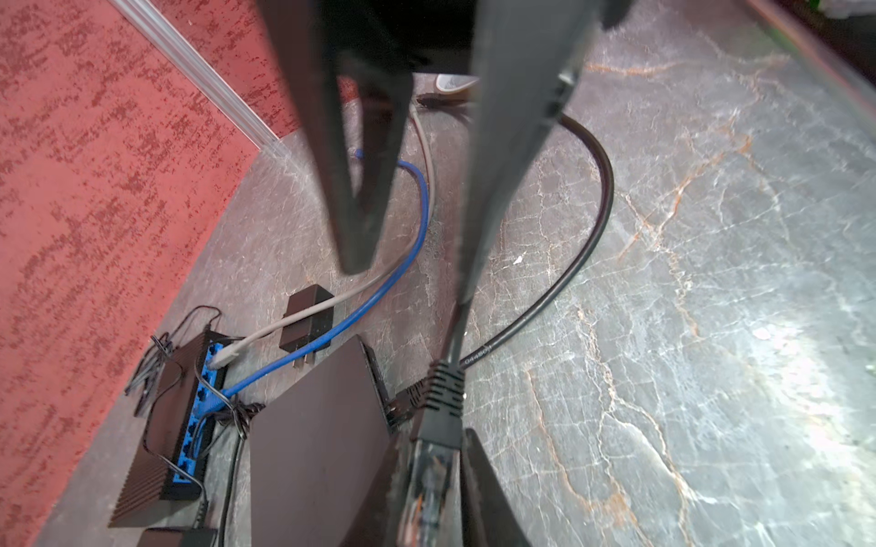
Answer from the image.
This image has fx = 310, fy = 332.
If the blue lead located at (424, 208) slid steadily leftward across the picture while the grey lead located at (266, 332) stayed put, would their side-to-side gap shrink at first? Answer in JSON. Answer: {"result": "yes"}
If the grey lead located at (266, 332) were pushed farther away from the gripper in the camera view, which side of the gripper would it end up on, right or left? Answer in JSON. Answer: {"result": "left"}
